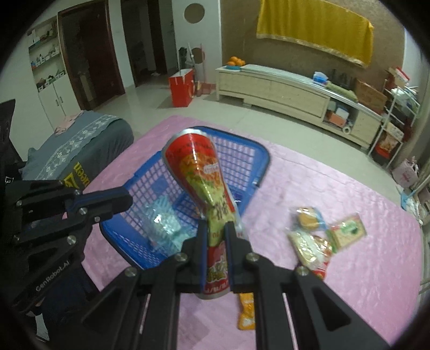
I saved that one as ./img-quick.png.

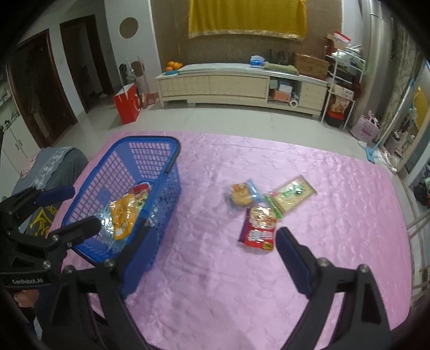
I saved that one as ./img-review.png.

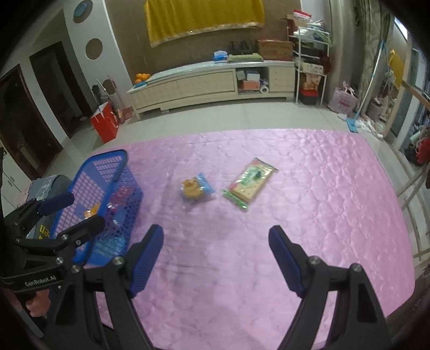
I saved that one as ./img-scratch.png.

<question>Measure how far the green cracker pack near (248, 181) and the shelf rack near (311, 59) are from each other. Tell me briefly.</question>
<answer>Roughly 153.6 cm in a straight line.</answer>
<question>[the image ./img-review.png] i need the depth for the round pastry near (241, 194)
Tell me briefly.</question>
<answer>34.5 cm.</answer>
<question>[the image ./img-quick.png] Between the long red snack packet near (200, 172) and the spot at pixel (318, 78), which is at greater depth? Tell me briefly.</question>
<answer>The spot at pixel (318, 78), I'd say.</answer>
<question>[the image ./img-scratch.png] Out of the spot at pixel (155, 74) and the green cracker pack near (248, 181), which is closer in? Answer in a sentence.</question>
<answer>The green cracker pack near (248, 181) is in front.</answer>
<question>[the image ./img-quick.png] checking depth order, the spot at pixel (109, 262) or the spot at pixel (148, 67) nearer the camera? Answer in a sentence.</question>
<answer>The spot at pixel (109, 262) is closest.</answer>
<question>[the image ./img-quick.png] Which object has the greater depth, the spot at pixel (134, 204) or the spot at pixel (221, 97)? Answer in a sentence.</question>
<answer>I think the spot at pixel (221, 97).</answer>
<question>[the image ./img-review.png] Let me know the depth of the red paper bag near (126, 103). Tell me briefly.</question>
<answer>Close to 136.0 cm.</answer>
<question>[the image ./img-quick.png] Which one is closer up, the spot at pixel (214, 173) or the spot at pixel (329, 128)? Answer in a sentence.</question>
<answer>The spot at pixel (214, 173) is closest.</answer>
